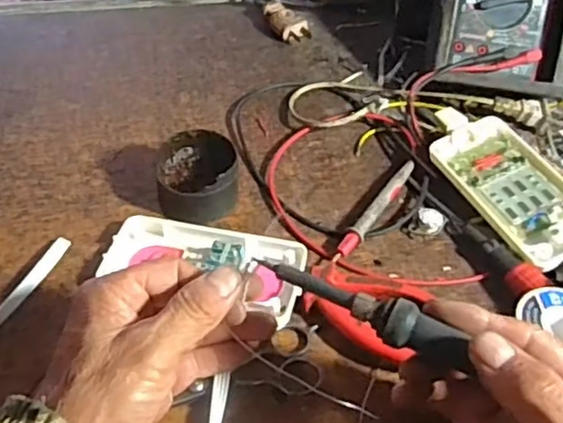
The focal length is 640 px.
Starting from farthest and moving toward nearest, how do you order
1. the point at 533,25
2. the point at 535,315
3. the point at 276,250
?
the point at 533,25, the point at 276,250, the point at 535,315

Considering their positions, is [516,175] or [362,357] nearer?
[362,357]

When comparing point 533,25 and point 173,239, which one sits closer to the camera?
point 173,239

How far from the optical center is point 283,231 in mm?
453

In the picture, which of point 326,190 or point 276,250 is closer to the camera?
point 276,250

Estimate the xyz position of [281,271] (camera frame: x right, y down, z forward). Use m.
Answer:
(0.000, 0.031, 0.332)

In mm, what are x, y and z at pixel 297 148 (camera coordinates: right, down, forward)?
(12, -50, 511)

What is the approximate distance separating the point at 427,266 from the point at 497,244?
4.8cm

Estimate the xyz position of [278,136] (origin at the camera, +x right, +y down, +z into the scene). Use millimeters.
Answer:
(-3, -60, 519)

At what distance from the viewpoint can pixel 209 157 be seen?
1.519ft

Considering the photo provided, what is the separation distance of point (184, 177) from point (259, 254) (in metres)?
0.092

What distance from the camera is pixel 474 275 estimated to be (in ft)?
1.432

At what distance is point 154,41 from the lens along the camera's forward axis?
0.604 meters

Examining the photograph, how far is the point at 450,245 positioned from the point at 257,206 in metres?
0.137

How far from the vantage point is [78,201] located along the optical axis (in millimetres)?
458

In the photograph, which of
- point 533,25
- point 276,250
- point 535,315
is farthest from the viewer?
point 533,25

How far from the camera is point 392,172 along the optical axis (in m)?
0.496

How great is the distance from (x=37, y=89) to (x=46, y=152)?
0.085 m

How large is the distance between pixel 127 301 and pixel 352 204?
0.213m

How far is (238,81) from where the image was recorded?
0.573 m

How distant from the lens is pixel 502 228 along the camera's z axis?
0.444 m

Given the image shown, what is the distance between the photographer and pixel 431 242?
45.7 centimetres

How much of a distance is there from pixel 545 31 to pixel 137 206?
36.9cm
